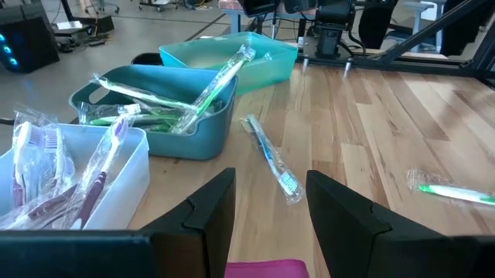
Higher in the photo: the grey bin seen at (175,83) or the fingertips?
In the photo, the grey bin seen at (175,83) appears higher than the fingertips.
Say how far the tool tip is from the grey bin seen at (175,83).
The separation between the fingertips and the grey bin measures 35.2 cm.
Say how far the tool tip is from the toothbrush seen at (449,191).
The separation between the fingertips and the toothbrush seen at (449,191) measures 30.7 cm.
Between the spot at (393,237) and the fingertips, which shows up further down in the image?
The spot at (393,237) is further down in the image.
